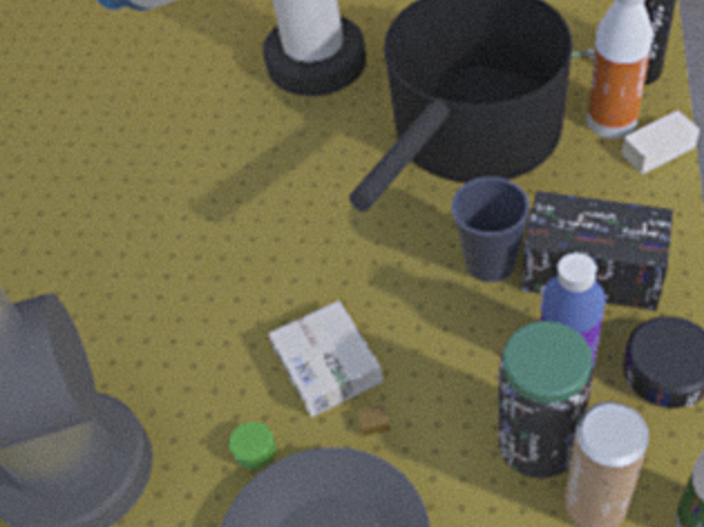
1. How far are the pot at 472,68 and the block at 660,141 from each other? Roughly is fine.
258 millimeters
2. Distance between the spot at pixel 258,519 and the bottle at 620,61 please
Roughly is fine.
580 millimeters
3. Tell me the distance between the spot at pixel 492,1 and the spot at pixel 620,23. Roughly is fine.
176 millimeters
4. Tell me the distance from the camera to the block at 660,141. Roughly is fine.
965 millimeters
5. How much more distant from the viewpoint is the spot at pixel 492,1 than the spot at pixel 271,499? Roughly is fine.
255 millimeters
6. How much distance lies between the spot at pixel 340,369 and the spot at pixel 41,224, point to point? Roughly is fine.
401 millimeters
